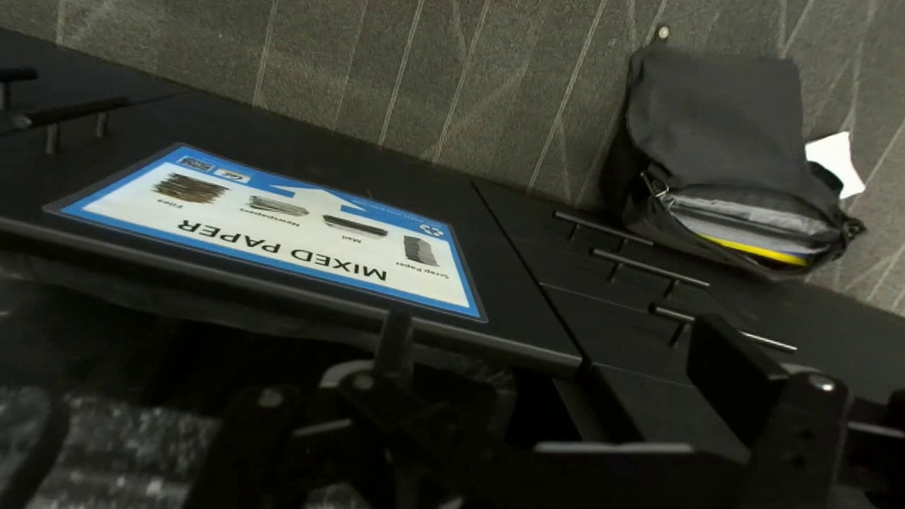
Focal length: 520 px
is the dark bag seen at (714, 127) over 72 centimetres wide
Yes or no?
no
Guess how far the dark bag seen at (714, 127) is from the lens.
95.1 centimetres
